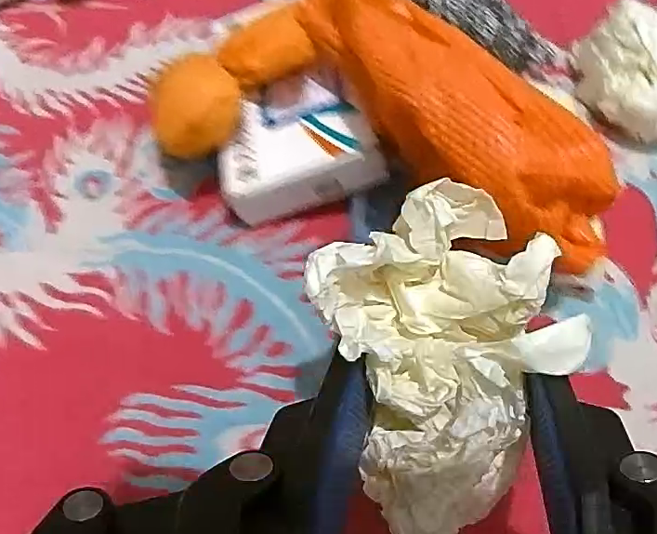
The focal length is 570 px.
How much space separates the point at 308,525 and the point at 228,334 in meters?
0.102

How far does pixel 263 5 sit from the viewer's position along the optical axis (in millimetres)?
252

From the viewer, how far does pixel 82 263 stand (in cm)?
17.7

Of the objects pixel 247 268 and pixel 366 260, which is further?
pixel 247 268

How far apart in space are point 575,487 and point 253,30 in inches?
6.40

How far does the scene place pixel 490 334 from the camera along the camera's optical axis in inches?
4.22

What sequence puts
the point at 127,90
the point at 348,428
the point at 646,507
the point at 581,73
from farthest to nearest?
the point at 581,73 → the point at 127,90 → the point at 348,428 → the point at 646,507

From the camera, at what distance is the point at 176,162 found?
0.201m

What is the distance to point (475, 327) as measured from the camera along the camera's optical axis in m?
0.107

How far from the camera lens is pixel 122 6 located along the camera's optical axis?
24.4 centimetres

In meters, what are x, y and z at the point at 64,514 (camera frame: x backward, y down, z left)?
(-0.071, 0.036, 0.040)

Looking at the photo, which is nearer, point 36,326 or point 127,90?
point 36,326

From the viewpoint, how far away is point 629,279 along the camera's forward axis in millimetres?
193

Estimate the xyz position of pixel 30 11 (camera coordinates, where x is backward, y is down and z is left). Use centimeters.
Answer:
(-23.8, -11.8, 15.5)

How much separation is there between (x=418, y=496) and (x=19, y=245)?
5.97 inches

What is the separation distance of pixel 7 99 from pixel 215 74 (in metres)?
0.109

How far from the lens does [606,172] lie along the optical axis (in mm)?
146

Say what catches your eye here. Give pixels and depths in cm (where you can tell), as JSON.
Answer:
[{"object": "orange net bag", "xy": [466, 95]}, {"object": "small white box", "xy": [304, 160], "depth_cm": 17.2}, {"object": "crumpled paper wad", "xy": [443, 355], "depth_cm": 10.1}]
